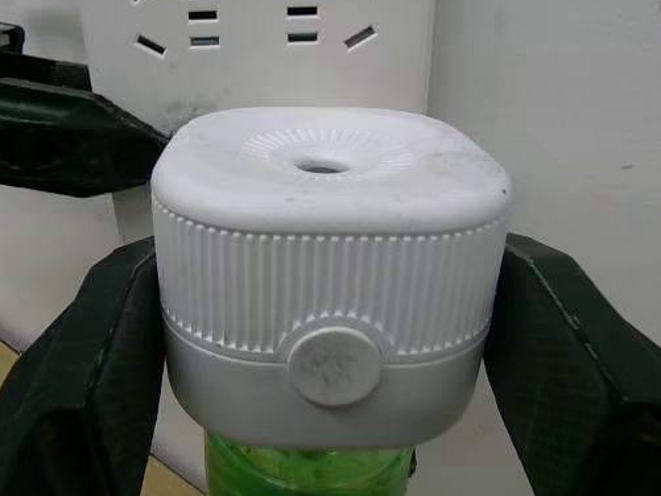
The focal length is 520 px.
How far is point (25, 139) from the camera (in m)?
0.123
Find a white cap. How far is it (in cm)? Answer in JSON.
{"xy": [330, 239], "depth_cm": 6.6}
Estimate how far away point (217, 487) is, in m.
0.100
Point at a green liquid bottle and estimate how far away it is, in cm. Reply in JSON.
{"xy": [248, 476], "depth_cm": 8.9}
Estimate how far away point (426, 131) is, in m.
0.100
